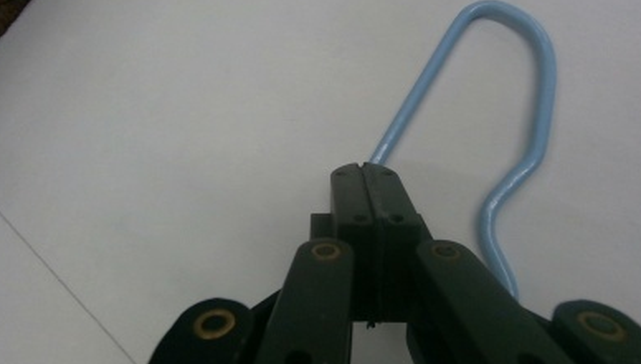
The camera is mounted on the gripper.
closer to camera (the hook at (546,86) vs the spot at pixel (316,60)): The hook at (546,86).
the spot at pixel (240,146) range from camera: 12.9cm.
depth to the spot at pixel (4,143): 16.3cm.
